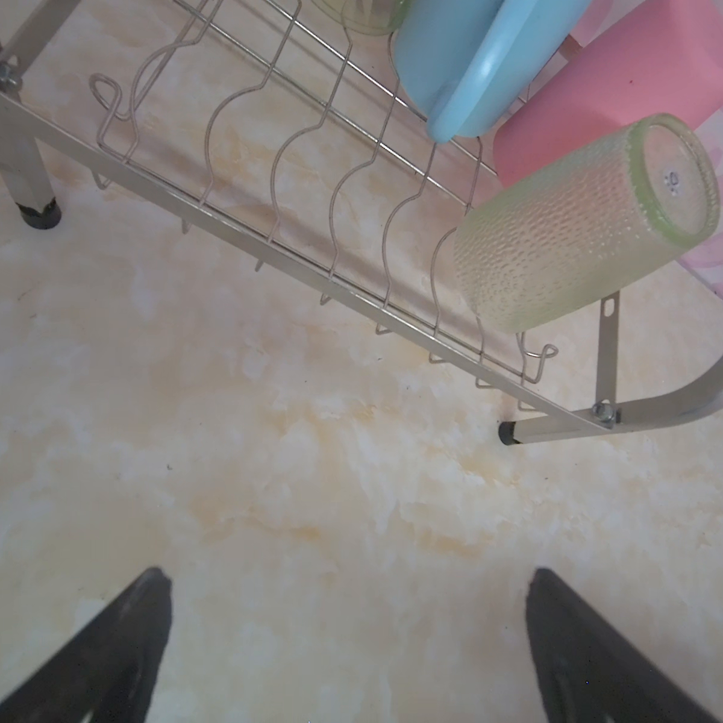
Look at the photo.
Prompt: Should the rack seen at (x=389, y=279) go down or up in the frame in order to reach the pink cup?
Response: Up.

Prompt: Which side of the rack seen at (x=389, y=279) is the pink cup on in the image, left or right?
Response: Right.

Prompt: If the gripper moves 7.3 cm forward, will its fingertips overshoot the pink cup?
Response: No.

Prompt: Does sliding the pink cup across to the rack seen at (x=389, y=279) bring it closer to the camera or take it farther from the camera?
Response: Farther.

